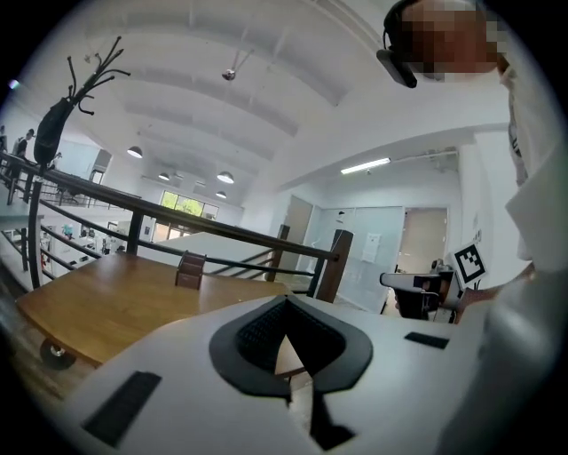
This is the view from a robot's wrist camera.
**Question:** Between the spot at pixel (x=374, y=295) and the spot at pixel (x=352, y=258), which is further from where the shot was taken?
Options: the spot at pixel (x=374, y=295) | the spot at pixel (x=352, y=258)
**Answer:** the spot at pixel (x=352, y=258)

**Question:** For this image, determine the depth of the spot at pixel (x=377, y=189).
Options: 2.90 m | 4.39 m
**Answer:** 2.90 m

**Question:** Is the spot at pixel (x=349, y=236) nearer the camera than the spot at pixel (x=254, y=164) is?
Options: Yes | No
**Answer:** Yes

**Question:** Let me know the depth of the spot at pixel (x=374, y=149).
Options: 1.92 m | 1.13 m
**Answer:** 1.13 m

**Question:** Are the camera and the spot at pixel (x=230, y=129) separated by more than 6 m?
Options: No | Yes
**Answer:** No

